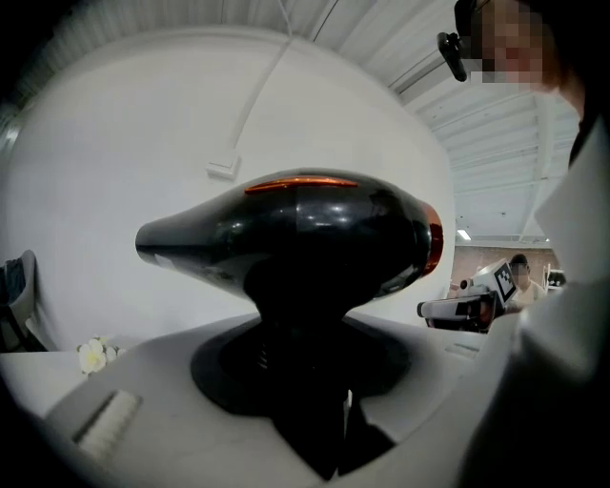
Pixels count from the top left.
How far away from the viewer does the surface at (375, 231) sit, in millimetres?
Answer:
62
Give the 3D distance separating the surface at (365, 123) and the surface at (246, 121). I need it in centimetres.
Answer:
59.4
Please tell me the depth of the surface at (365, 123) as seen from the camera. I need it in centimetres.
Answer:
59.4
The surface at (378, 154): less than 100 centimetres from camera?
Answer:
yes
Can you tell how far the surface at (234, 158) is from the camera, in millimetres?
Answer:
361
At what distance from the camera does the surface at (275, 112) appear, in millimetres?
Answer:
434
